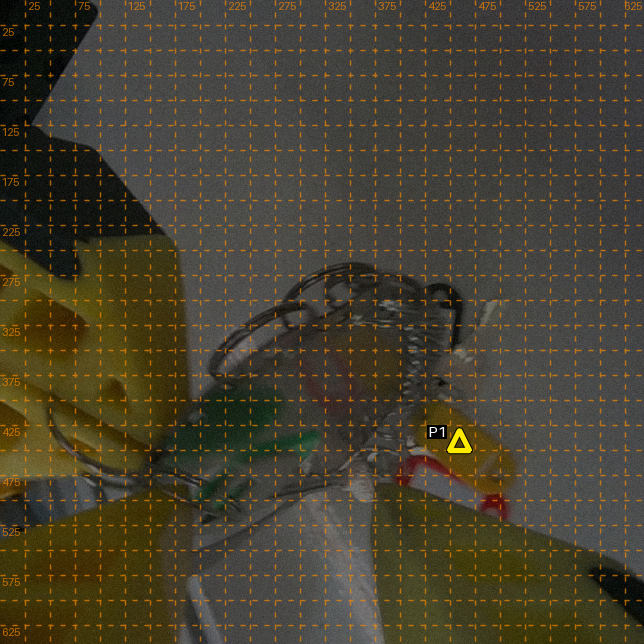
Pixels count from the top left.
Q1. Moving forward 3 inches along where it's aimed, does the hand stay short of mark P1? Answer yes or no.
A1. yes

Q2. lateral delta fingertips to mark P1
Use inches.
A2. 3.1 inches to the right

